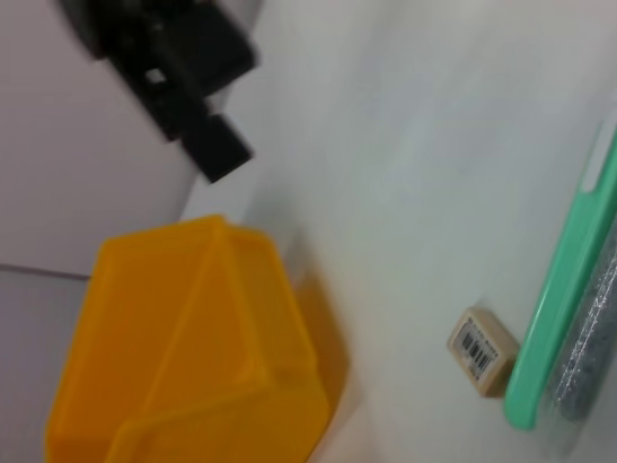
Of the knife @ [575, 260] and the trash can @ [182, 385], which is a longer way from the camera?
trash can
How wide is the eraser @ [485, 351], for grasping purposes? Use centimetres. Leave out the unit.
3.3
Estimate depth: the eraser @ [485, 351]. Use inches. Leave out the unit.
10.6
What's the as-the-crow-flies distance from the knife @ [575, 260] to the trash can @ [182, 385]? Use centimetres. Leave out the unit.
32.9
